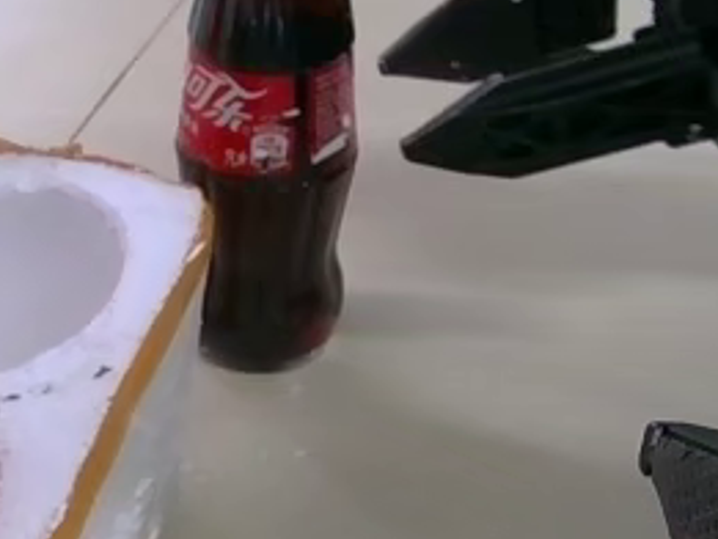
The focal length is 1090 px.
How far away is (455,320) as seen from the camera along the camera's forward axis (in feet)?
1.289

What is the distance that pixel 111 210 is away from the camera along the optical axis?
260 millimetres

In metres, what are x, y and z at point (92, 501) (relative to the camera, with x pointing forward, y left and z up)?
(0.203, 0.051, -0.045)

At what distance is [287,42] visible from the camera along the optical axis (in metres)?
0.307

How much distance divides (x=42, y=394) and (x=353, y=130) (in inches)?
6.07

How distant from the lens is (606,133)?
314 millimetres

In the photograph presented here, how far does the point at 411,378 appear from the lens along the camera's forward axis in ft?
1.202

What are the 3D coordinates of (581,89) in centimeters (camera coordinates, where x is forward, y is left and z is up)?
(30.8, -5.8, 4.7)

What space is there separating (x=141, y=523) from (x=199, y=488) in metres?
0.063

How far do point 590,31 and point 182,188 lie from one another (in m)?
0.169

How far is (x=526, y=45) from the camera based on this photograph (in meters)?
0.380

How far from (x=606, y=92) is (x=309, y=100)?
0.079 metres

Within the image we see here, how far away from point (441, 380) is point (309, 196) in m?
0.081

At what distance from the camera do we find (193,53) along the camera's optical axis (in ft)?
1.043

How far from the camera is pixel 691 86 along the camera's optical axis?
306 mm

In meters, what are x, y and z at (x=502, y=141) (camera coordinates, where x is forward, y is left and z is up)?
(0.321, -0.039, 0.035)

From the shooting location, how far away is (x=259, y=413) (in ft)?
1.137

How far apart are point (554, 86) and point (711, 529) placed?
225mm
